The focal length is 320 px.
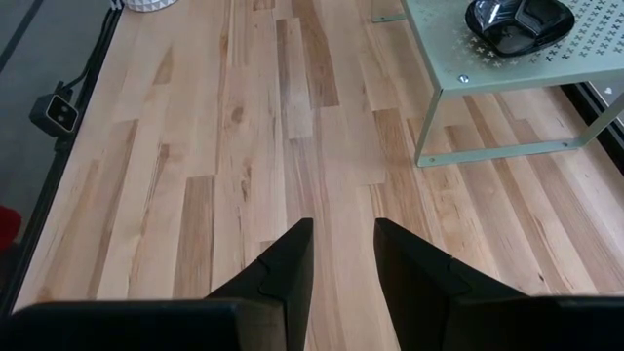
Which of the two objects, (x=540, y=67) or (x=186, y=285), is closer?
(x=540, y=67)

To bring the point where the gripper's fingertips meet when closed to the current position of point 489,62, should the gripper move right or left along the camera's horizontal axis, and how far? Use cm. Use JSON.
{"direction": "right", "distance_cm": 15.1}

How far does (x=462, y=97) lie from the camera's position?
1.486ft

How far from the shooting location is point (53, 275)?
0.362 meters

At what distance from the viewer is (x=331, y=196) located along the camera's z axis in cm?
38.9

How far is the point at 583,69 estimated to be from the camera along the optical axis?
285mm

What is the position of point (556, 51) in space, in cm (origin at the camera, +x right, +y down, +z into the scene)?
(22.7, -11.9, 29.9)

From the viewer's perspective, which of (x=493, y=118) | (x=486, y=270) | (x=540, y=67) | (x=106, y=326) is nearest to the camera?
(x=106, y=326)

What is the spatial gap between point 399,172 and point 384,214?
0.201ft

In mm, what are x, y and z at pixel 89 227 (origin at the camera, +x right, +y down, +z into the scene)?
(-285, 65, 390)

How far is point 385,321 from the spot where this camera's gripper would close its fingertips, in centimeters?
24.9

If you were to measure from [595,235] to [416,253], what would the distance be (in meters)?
0.388

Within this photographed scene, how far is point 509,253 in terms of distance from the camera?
1.115 feet

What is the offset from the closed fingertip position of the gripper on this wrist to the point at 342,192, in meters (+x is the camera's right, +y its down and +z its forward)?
(0.019, 0.002, 0.282)

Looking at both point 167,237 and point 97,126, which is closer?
point 167,237

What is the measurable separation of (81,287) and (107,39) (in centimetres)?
46.3

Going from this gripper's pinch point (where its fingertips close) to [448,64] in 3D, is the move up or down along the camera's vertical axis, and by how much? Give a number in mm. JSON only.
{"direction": "up", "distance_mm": 124}

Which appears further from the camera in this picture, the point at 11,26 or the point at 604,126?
the point at 11,26

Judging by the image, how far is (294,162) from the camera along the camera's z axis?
0.418m

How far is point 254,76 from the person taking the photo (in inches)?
19.94

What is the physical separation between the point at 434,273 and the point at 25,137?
0.563 meters

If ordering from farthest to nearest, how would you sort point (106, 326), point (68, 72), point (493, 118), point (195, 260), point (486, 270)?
point (68, 72), point (493, 118), point (195, 260), point (486, 270), point (106, 326)

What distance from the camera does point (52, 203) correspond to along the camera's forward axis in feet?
1.352

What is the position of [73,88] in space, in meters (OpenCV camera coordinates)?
(-0.387, -0.138, 0.496)

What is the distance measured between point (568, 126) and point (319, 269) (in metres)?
0.378

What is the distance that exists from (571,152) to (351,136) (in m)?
0.278

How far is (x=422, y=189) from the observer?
38.5 cm
